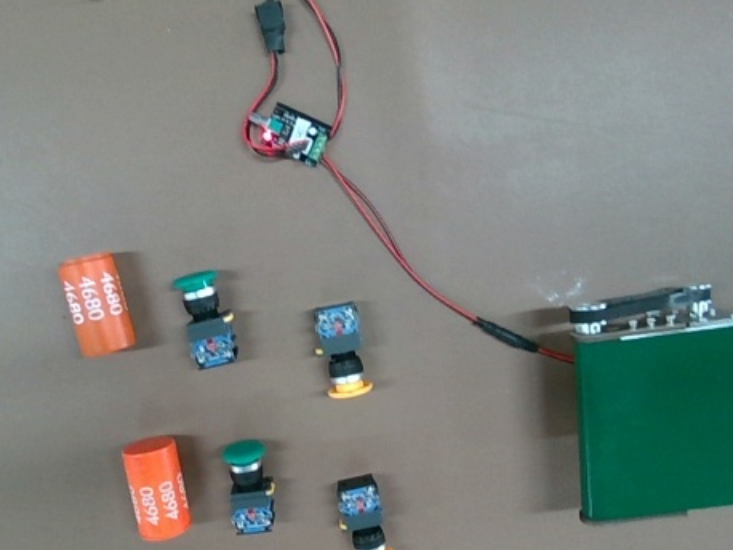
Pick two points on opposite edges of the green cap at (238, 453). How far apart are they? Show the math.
Physical size ~ 3.7 cm
Edge pixels: (223, 453), (264, 453)
Size in pixels = 264 - 223 = 41 px
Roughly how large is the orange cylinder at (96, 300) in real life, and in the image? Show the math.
Physical size ~ 8.0 cm
Edge pixels: (83, 255), (111, 352)
Size in pixels = sqrt((111 - 83)**2 + (352 - 255)**2) = 101 px
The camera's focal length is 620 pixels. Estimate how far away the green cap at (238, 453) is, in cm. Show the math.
Distance = focal length * physical size / size in pixels = 620 * 3.7 / 41 = 56.0 cm
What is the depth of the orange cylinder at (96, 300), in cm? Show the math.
Distance = focal length * physical size / size in pixels = 620 * 8.0 / 101 = 49.1 cm
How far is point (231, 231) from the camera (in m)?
0.524
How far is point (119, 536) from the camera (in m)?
0.582
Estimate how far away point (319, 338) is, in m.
0.542
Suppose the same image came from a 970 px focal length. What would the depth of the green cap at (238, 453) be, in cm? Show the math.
Distance = focal length * physical size / size in pixels = 970 * 3.7 / 41 = 87.5 cm
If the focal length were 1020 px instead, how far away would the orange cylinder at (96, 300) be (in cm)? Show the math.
Distance = focal length * physical size / size in pixels = 1020 * 8.0 / 101 = 80.8 cm
